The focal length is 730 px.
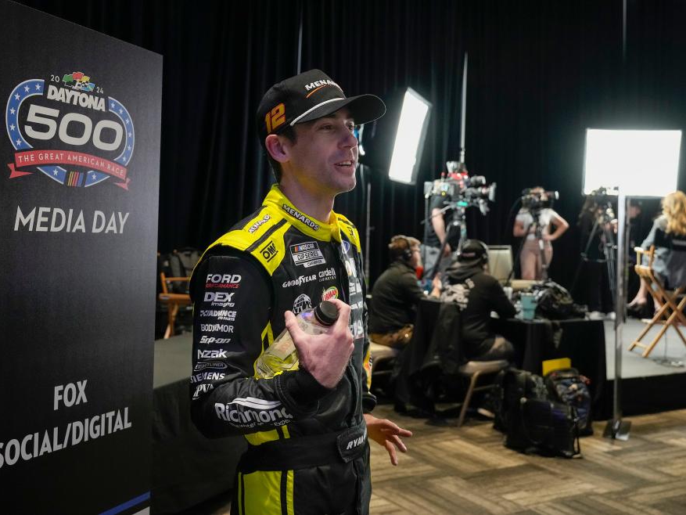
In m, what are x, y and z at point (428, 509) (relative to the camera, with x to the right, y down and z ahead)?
(0.36, 1.07, 3.12)

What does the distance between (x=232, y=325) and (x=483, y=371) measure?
11.5 ft

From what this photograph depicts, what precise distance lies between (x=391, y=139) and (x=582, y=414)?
249cm

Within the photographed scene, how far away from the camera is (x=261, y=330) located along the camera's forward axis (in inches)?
46.0

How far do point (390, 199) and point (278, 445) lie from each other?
7.58m

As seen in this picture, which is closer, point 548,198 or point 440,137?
point 548,198

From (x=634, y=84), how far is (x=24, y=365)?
10.1 metres

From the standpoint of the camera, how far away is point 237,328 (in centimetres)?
113

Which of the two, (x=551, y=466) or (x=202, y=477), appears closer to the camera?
(x=202, y=477)

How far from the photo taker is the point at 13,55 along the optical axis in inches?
43.2

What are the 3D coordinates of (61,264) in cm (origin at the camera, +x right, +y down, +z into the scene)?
(-47, 1, 121)

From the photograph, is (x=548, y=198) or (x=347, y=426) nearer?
(x=347, y=426)

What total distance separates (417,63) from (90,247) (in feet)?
25.6

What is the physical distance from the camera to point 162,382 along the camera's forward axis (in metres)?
2.71

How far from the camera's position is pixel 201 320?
115 centimetres

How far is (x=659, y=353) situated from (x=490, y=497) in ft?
10.4

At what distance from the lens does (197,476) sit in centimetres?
292

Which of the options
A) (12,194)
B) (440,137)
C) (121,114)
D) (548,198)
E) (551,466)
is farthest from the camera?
(440,137)

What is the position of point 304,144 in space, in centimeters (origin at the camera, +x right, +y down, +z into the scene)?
(-7, -20, 129)

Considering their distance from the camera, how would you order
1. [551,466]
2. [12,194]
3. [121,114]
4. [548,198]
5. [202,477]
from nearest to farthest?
[12,194]
[121,114]
[202,477]
[551,466]
[548,198]

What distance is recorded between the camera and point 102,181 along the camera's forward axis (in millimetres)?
1281

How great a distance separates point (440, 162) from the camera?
9193mm

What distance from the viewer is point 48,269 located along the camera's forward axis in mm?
1186
